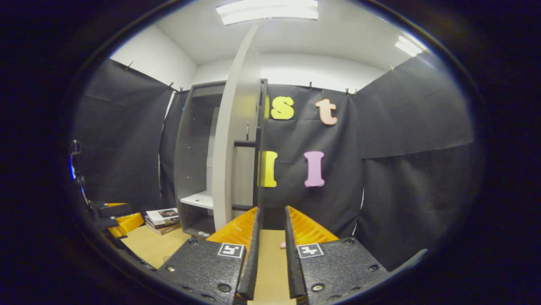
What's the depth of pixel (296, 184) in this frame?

Estimated at 40.5 inches.

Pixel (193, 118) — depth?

It's roughly 24.0 inches from the lens.

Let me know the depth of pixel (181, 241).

Somewhere near 19.7 inches.

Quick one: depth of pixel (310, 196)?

It's about 39.4 inches away.

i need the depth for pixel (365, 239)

Around 26.9 inches.

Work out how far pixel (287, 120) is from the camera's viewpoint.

It's 44.6 inches away.

